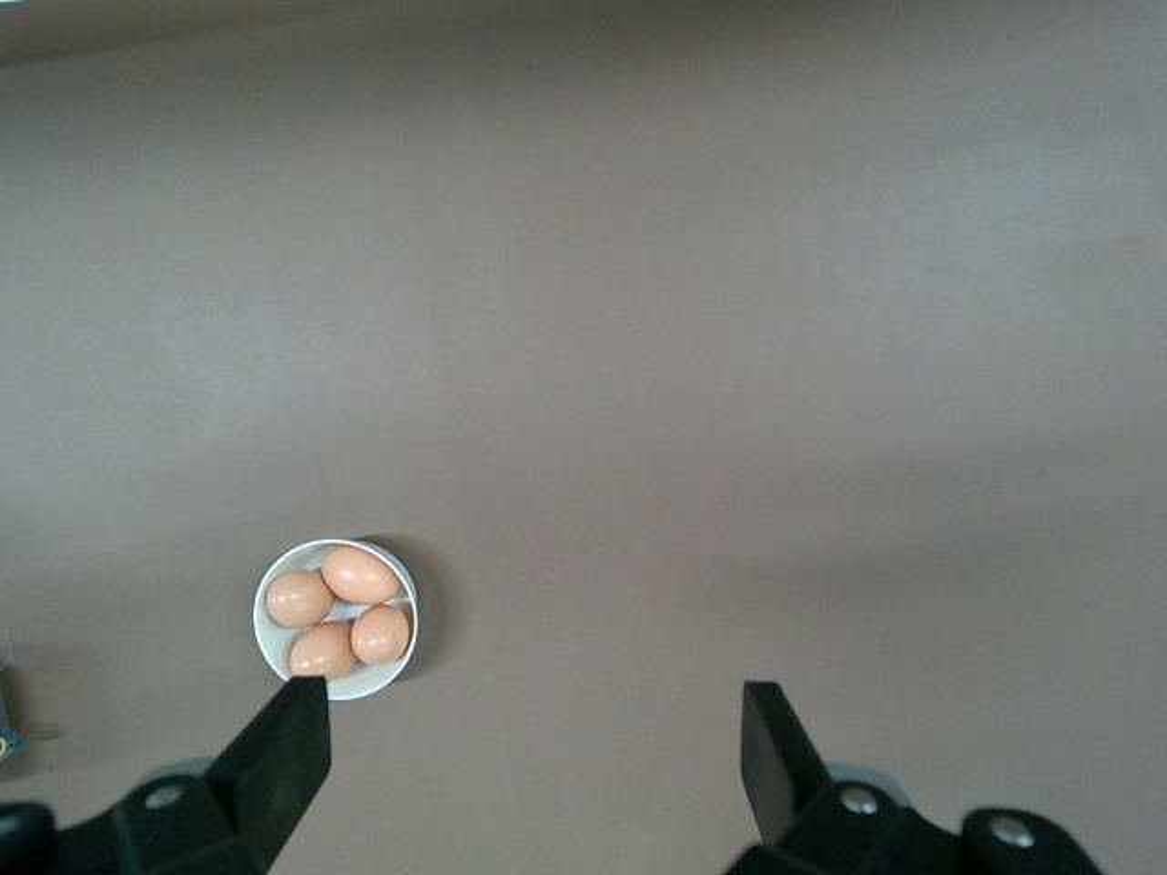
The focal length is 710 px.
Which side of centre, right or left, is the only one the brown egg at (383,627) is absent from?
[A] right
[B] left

A

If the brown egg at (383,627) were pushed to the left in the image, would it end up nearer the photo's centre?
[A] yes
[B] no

B

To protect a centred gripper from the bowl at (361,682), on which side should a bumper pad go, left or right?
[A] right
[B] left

B

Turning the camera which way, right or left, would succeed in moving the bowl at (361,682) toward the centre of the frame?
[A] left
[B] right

A

